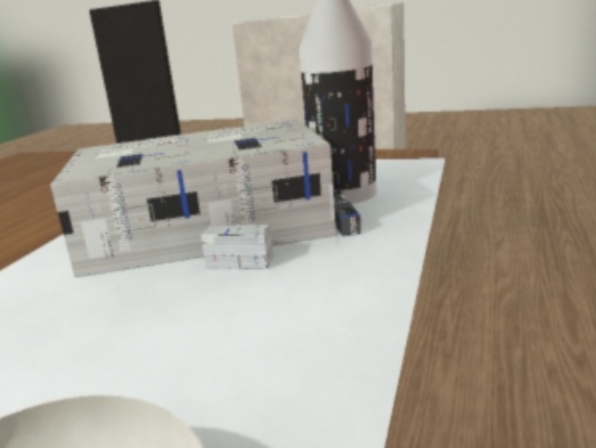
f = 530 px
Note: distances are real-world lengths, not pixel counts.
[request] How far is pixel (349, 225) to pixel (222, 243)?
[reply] Approximately 112 mm.
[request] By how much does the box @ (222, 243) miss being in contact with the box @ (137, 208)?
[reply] Approximately 4 mm.
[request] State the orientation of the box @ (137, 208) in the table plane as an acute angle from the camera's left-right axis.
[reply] Approximately 12°.
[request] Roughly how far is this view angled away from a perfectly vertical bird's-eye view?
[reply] Approximately 68°.
